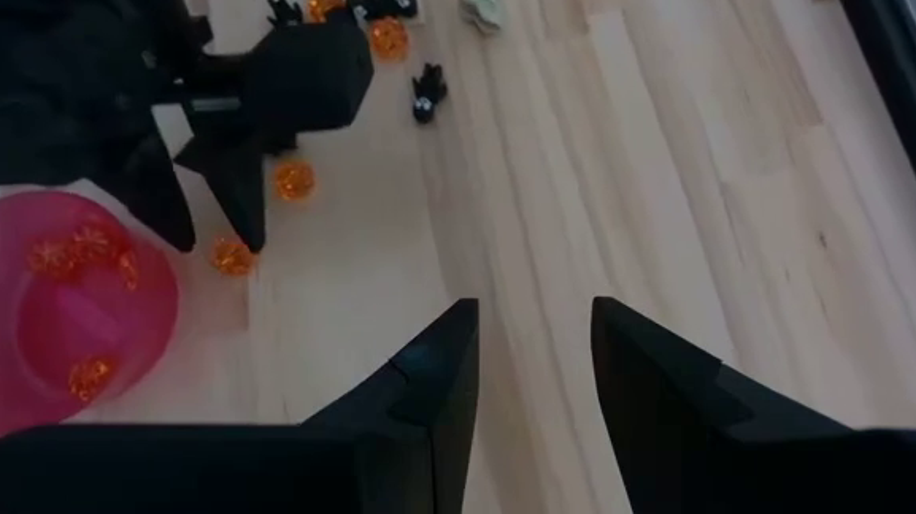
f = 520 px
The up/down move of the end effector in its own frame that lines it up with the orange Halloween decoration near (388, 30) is 5.9 cm up.
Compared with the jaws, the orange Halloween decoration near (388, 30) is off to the left.
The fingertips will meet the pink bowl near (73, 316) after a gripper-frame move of 24.2 cm to the left, 9.1 cm down and 15.9 cm forward.
